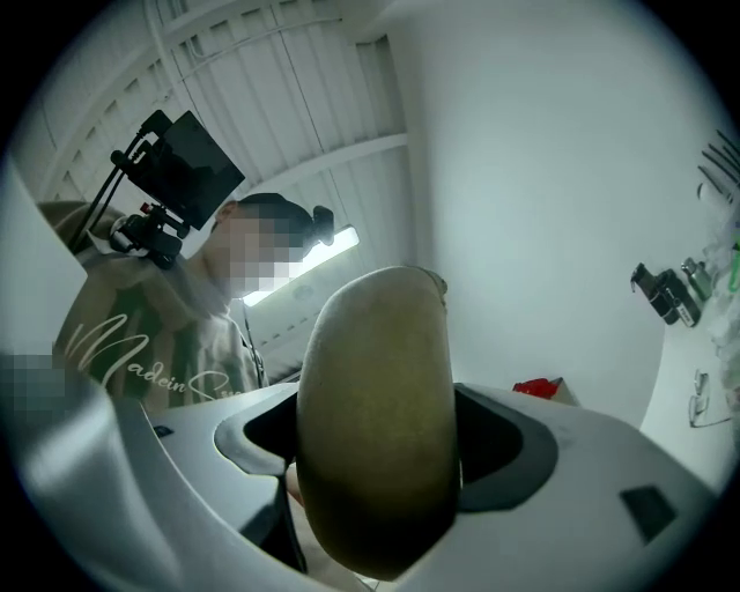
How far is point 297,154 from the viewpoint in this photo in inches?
43.36

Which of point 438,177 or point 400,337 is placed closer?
point 400,337

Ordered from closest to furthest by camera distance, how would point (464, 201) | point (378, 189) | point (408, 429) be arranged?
point (408, 429) < point (464, 201) < point (378, 189)

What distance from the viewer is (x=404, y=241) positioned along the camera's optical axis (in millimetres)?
2221

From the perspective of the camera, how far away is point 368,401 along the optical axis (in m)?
0.06

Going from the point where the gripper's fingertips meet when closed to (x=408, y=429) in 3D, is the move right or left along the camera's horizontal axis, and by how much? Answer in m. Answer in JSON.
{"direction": "right", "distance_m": 0.020}

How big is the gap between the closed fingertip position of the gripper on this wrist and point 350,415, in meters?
0.05

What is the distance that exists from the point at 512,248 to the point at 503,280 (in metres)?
0.29

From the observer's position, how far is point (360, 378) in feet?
0.22

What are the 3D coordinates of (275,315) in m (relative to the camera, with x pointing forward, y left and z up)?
(2.164, 1.303, -0.197)

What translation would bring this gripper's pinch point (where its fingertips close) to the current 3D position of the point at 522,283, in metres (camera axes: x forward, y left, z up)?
(0.889, -1.039, 0.168)

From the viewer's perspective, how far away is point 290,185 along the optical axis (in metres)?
1.26

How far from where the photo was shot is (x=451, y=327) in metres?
2.49

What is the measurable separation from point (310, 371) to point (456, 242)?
66.25 inches

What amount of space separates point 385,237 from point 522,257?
1495 mm

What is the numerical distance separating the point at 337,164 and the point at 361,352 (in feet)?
5.76

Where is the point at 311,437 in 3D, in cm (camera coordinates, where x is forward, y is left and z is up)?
(6.1, 2.6, -5.8)

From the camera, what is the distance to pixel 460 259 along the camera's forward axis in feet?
4.99

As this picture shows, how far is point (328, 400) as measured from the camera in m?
0.07

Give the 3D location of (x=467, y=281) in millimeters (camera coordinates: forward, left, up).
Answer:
(1586, -926, 184)

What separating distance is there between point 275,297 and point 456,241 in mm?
2080

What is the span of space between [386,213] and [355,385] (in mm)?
2051

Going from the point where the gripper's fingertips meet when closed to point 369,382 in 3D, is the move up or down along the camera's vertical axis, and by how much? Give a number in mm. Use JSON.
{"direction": "up", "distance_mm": 21}

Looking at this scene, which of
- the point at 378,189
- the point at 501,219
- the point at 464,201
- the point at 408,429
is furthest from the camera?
the point at 378,189

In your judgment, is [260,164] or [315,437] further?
[260,164]

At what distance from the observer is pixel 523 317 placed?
110.2 cm

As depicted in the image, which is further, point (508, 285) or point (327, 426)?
point (508, 285)
